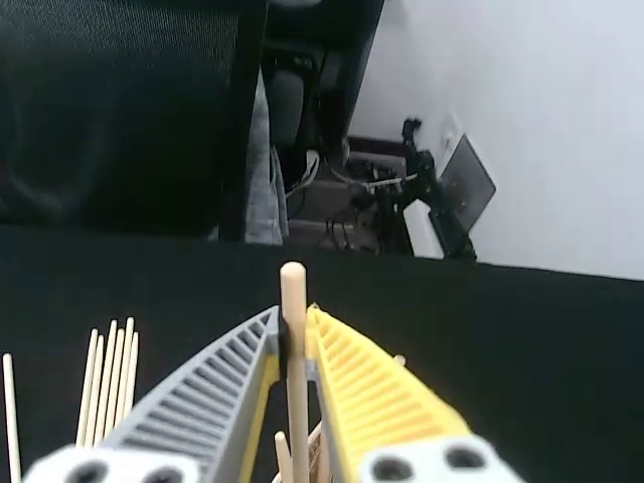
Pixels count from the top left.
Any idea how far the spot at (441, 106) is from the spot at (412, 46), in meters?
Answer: 0.214
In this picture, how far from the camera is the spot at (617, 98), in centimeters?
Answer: 83.3
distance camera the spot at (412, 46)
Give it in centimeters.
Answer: 149.6
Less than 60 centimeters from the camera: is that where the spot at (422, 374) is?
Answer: yes
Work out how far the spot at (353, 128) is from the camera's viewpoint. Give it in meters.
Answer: 1.690
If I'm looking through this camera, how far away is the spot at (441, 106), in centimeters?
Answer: 151.2
